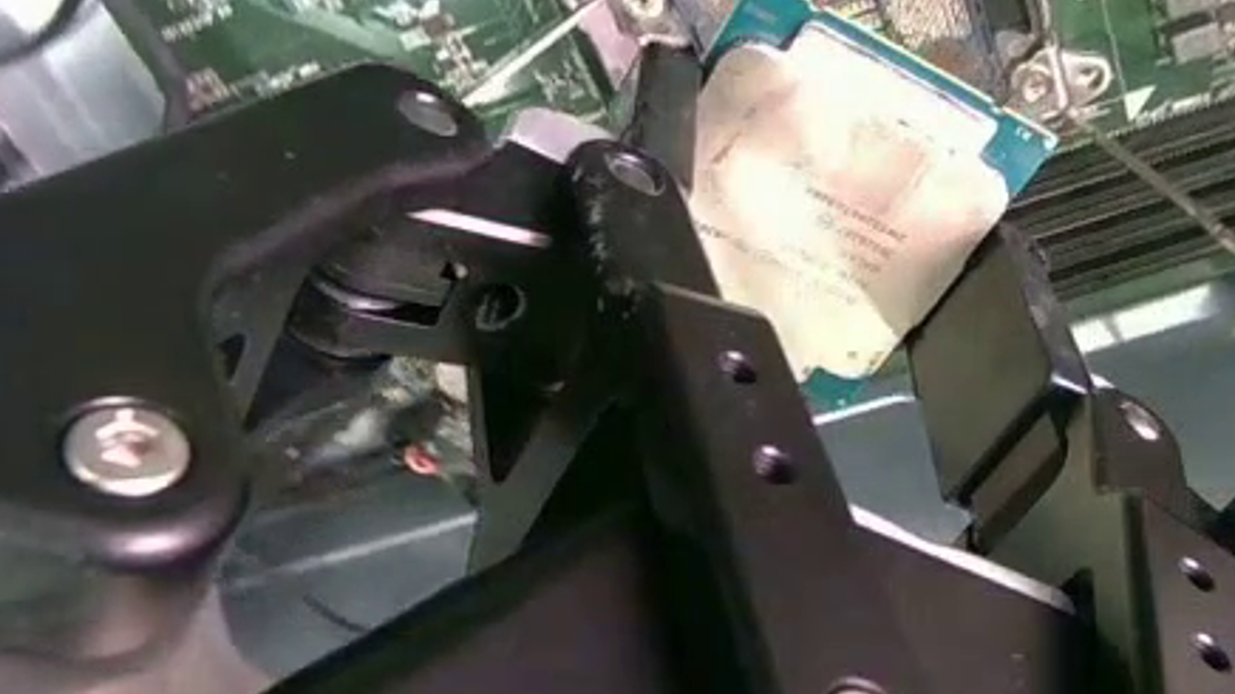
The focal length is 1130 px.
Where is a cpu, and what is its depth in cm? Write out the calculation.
Position in the image: (851, 208)
Endpoints: (697, 111), (958, 275)
Apparent size = √((958 - 697)² + (275 - 111)²) = 308 px
Real size ≈ 4.3 cm
Depth = focal length · real size / apparent size = 1130 · 4.3 / 308 = 15.8 cm
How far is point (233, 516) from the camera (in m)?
0.065
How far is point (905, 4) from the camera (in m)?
0.231
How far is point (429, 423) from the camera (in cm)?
29.2
